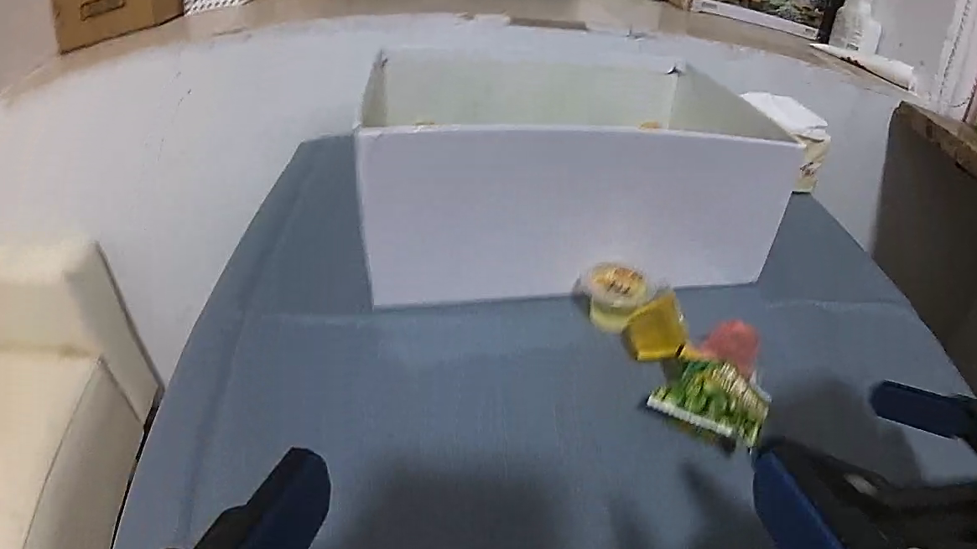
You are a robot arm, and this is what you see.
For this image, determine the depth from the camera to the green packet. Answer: About 251 millimetres
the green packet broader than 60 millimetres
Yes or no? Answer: No
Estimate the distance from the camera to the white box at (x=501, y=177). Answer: About 274 millimetres
